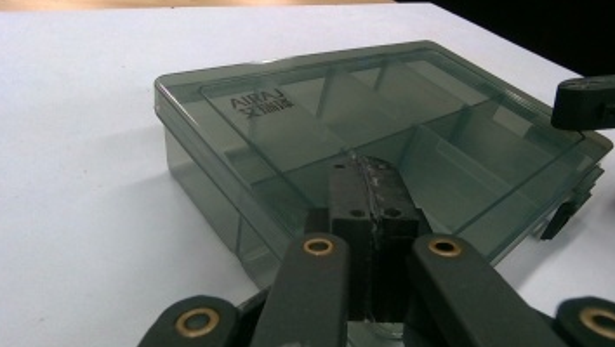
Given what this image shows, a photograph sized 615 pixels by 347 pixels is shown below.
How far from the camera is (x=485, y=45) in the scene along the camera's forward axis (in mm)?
448

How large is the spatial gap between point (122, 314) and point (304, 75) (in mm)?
138

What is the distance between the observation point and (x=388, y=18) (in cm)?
45.3

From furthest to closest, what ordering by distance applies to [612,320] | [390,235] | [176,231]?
[176,231]
[390,235]
[612,320]

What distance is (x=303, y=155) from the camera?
0.142m

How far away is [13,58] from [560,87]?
31.0 centimetres

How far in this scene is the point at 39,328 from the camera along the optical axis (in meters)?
0.117

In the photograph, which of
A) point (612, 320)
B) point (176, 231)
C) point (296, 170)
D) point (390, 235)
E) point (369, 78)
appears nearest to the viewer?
point (612, 320)

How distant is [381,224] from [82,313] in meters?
0.104

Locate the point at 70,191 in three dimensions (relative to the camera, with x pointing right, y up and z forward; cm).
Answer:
(-10.0, -0.8, 16.1)

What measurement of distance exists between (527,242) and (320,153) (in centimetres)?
12.7

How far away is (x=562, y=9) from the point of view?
834 millimetres

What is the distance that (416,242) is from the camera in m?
0.075

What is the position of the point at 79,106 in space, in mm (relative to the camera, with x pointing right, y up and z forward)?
(-122, 36, 205)

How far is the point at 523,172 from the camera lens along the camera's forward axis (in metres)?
0.161

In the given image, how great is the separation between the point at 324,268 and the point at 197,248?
97 mm

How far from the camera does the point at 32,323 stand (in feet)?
0.387

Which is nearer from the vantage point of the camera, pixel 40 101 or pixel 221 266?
pixel 221 266

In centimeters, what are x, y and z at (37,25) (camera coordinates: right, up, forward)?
(-18.6, 10.2, 26.5)

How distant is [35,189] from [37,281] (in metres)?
0.047

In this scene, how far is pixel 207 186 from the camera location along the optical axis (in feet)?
0.486

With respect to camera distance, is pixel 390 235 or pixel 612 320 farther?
pixel 390 235
